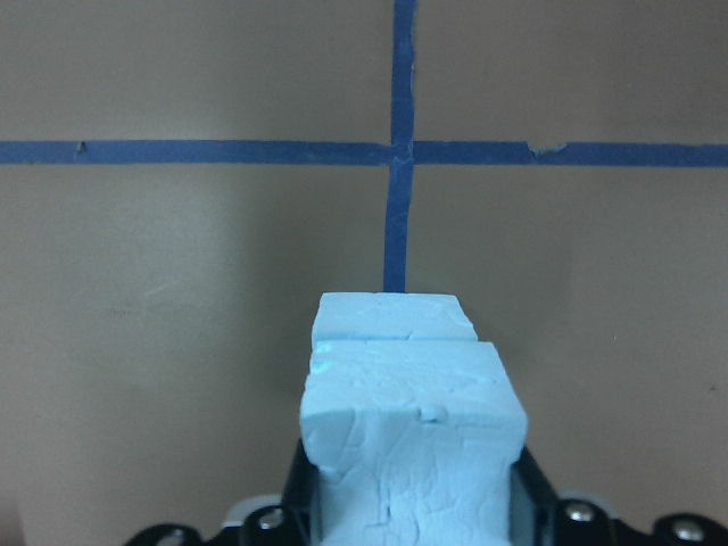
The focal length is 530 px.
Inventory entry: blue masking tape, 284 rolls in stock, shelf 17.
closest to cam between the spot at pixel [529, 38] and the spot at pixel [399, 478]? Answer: the spot at pixel [399, 478]
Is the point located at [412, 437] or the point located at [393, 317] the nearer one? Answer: the point located at [412, 437]
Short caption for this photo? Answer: Gripper above a taped brown surface
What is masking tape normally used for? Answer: It is used to mark out or cover areas of a surface temporarily.
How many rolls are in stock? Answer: 284 rolls
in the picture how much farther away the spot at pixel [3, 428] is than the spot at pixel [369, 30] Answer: 44 millimetres
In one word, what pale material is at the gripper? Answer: Foam
